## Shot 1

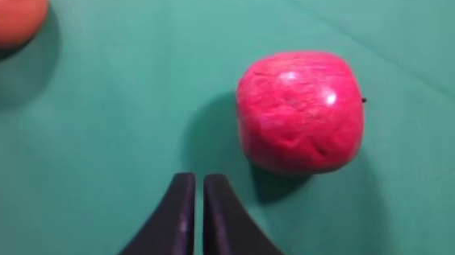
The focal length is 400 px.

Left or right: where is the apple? Right.
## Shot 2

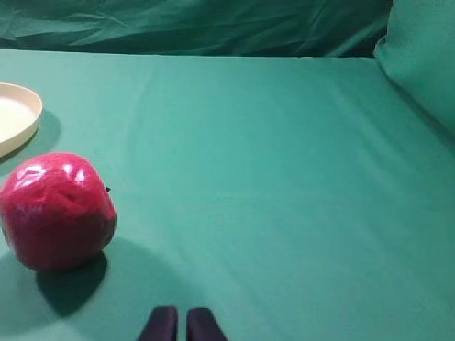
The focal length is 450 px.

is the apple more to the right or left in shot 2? Left.
